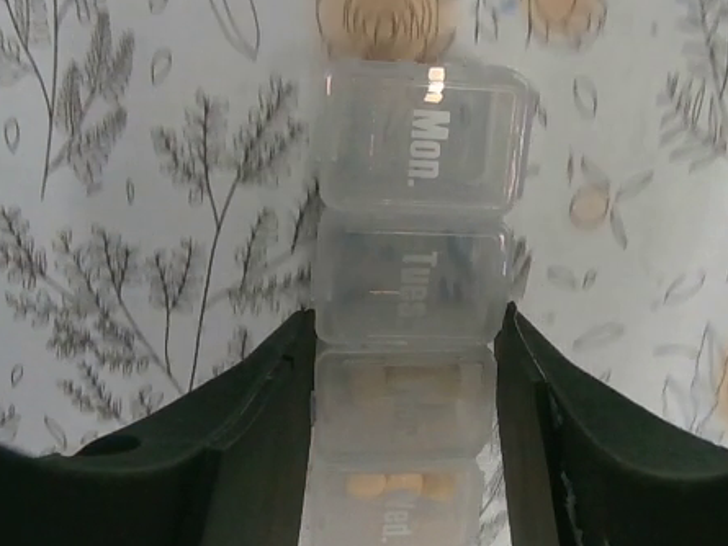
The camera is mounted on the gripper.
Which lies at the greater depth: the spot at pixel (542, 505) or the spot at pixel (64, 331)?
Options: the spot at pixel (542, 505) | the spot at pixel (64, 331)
the spot at pixel (64, 331)

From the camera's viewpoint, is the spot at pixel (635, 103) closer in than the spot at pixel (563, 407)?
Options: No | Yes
No

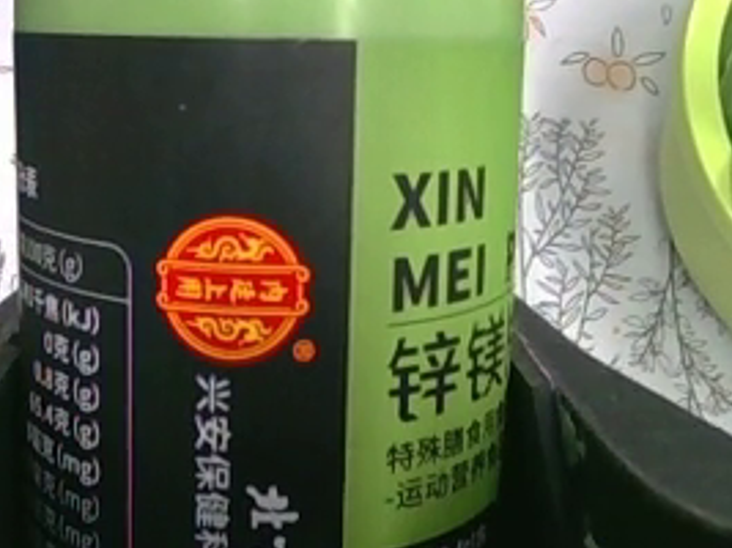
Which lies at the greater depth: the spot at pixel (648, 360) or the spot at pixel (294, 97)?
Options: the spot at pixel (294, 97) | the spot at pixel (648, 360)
the spot at pixel (648, 360)

